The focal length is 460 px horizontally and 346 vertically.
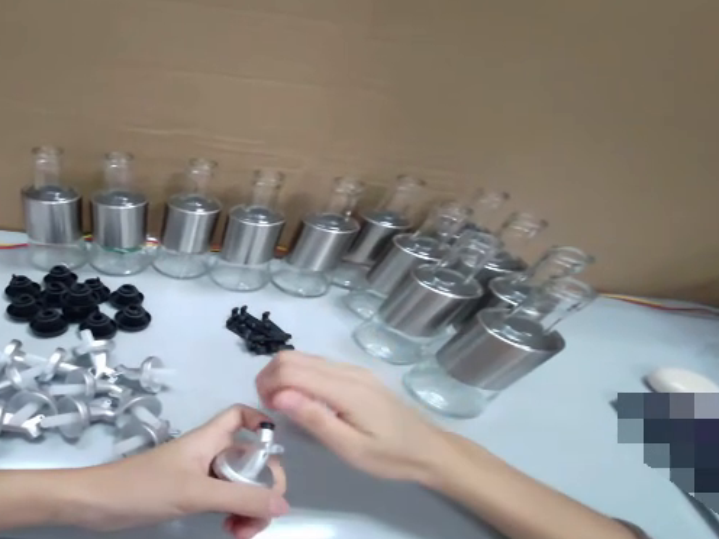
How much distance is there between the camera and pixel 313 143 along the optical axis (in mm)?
462

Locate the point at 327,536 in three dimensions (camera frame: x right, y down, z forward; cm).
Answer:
(-1.6, 20.4, 26.1)

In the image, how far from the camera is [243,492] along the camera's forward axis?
0.207 m

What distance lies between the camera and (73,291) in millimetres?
326

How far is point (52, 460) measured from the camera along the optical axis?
0.759ft

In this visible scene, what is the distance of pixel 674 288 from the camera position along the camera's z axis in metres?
0.689

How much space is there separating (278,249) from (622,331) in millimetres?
373

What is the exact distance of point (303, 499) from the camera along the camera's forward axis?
10.49 inches

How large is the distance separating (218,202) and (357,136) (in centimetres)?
15.1

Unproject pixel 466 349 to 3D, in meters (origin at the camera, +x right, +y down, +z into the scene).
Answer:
(0.070, 0.077, 0.371)

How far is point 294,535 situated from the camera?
0.255 metres

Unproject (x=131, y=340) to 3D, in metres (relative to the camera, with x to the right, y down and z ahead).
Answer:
(-0.182, 0.076, 0.341)

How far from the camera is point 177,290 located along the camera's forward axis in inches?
16.92

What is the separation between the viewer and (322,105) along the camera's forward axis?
0.452 meters
